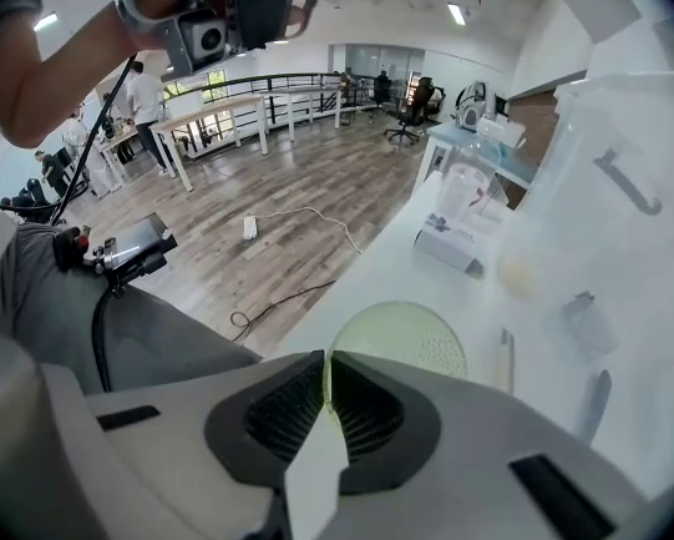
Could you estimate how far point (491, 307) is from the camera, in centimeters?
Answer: 22.4 centimeters
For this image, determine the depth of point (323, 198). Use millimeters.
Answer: 1639 millimeters
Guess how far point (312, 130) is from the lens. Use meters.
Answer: 2.954 meters
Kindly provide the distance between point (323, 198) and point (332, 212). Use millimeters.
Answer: 215 millimeters
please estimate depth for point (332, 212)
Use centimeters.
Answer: 153.1 centimeters
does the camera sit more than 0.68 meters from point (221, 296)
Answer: Yes
